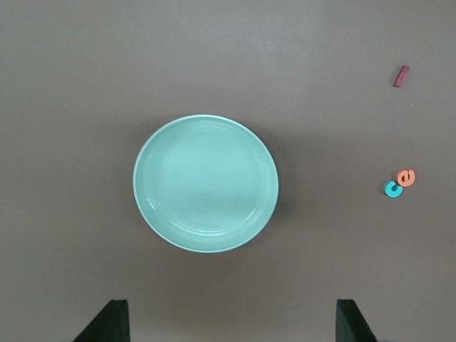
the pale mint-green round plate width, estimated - 0.197 m
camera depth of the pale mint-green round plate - 0.500 m
